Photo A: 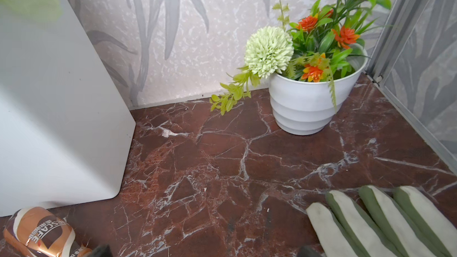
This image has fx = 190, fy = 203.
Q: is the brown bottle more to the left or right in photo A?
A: Left
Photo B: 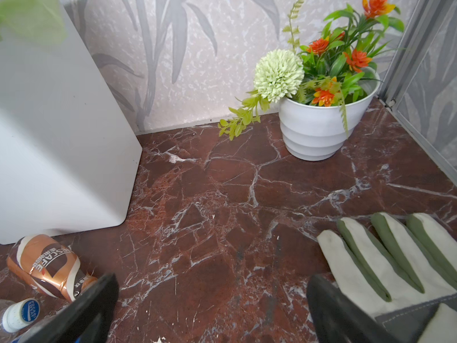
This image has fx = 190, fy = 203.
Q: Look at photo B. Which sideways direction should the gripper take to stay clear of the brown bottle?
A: Right
